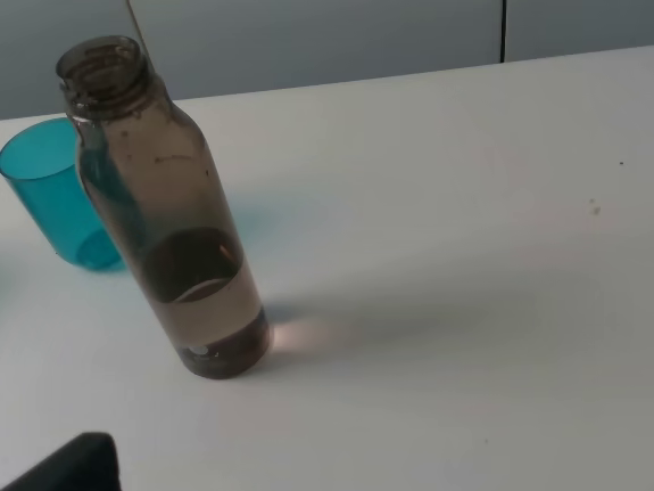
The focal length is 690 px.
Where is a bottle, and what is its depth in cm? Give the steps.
Pixel: (150, 181)
Opposite edges: (112, 236), (217, 175)
Span in the image = sqrt((217 - 112)^2 + (236 - 175)^2) = 121 px
Physical span ≈ 5.9 cm
Distance from the camera = focal length * physical span / span in the image = 690 * 5.9 / 121 = 33.6 cm
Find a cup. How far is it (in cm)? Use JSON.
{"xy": [39, 156], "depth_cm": 50.1}
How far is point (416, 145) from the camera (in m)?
0.585
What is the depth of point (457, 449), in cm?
40.5
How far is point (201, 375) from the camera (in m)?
0.446
